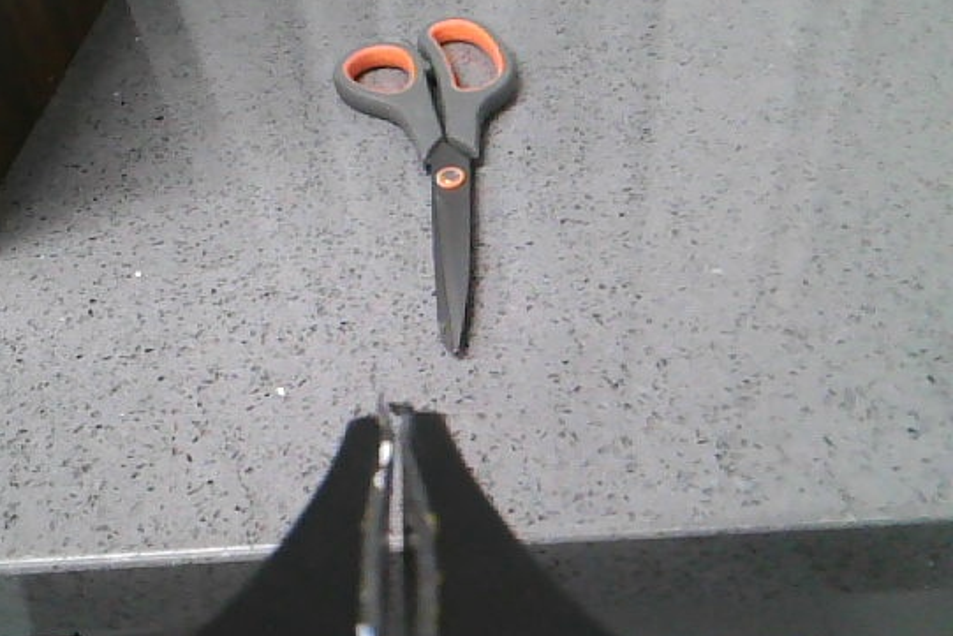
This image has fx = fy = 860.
- How much space is there between your fingertips and the scissors at (443, 111)? Answer in a sentence.
- Distance is 25.5 cm.
